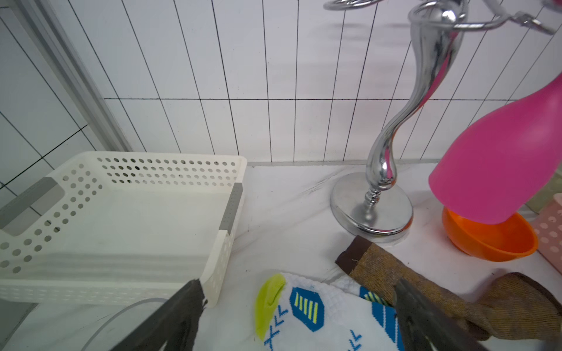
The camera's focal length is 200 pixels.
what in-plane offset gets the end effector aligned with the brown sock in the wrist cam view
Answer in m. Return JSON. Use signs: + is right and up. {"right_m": 0.265, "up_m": -0.149}
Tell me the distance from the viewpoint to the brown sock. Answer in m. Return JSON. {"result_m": 0.231}
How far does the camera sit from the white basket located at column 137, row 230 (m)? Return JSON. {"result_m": 0.323}
